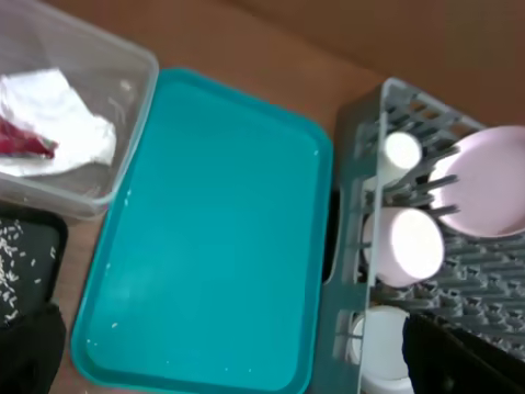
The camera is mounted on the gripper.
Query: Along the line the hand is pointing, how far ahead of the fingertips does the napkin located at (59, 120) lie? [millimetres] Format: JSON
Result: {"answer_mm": 337}
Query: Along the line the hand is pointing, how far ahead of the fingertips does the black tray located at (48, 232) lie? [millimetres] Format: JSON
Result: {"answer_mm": 273}
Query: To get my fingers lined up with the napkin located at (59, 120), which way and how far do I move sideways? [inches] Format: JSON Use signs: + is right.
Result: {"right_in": -8.1}
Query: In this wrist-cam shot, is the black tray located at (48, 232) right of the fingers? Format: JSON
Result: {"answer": false}
